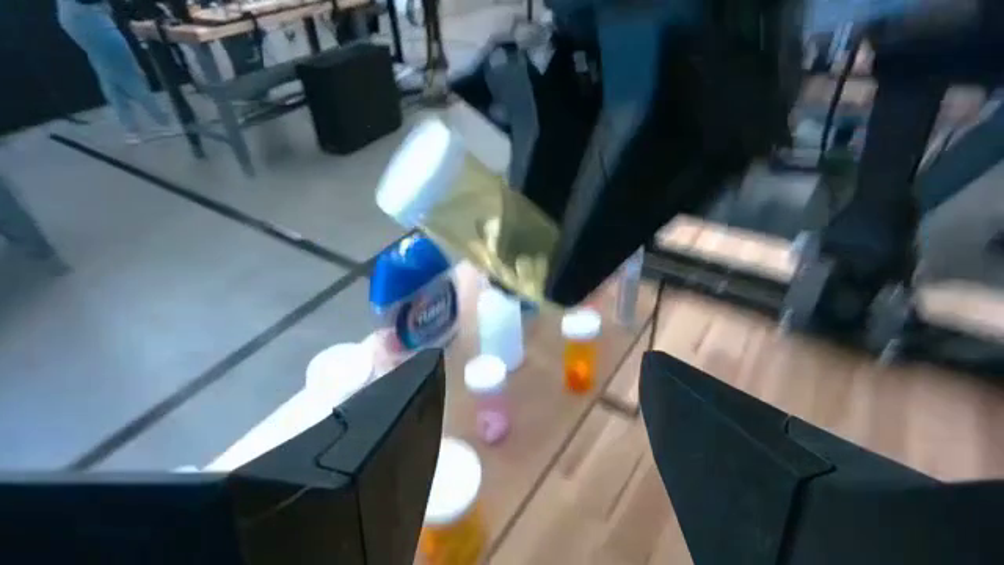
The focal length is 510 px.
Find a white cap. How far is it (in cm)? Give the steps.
Location: (455, 488)
Edge pixels: (446, 524), (465, 443)
Size in pixels = √((465 - 446)² + (524 - 443)²) = 83 px
Physical size ≈ 4.1 cm
Distance = focal length × physical size / size in pixels = 510 × 4.1 / 83 = 25.2 cm
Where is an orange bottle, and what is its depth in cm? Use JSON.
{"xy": [581, 330], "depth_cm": 34.8}
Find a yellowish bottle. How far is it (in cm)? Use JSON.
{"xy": [444, 196], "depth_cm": 13.4}
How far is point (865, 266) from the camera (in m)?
0.562
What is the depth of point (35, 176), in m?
3.290
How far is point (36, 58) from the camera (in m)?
3.511
